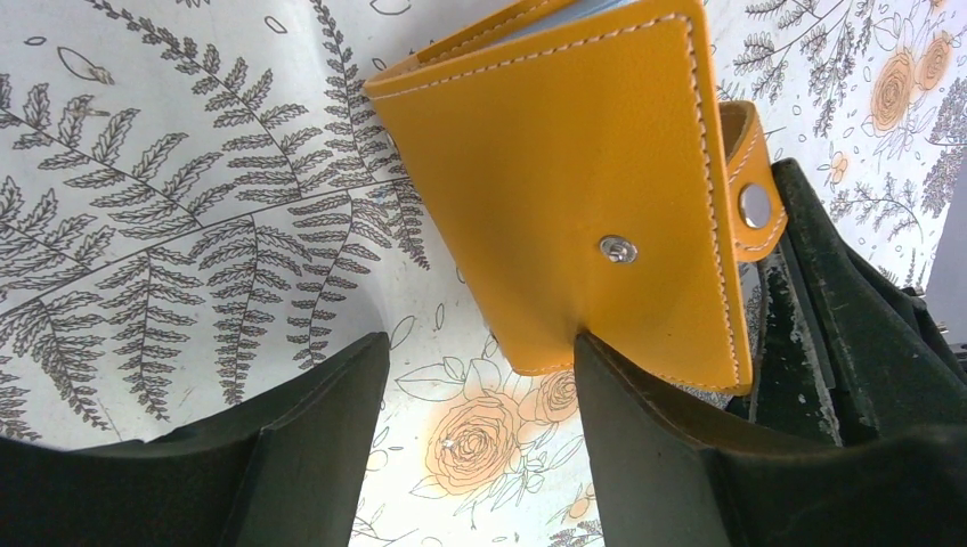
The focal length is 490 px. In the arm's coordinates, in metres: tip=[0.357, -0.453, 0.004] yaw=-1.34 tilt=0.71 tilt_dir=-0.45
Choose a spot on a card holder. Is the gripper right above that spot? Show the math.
Card holder: pixel (585, 165)
Going straight down, the gripper lands at: (455, 320)
Offset right in the picture ≈ 0.007 m
Offset up in the picture ≈ 0.055 m
Picture right, in the arm's axes = (cos(yaw), sin(yaw)) = (cos(-1.34), sin(-1.34)) = (0.229, -0.973)
Picture up, in the arm's axes = (-sin(yaw), cos(yaw)) = (0.973, 0.229)
Move = offset right × picture right + offset up × picture up = 0.007 × (0.229, -0.973) + 0.055 × (0.973, 0.229) = (0.055, 0.006) m
Target = tip + move = (0.357, -0.453) + (0.055, 0.006) = (0.412, -0.447) m
Distance to move = √(0.055² + 0.006²) = 0.055 m
Lined up (within 0.02 m)? 0.055 ≥ 0.02, so no
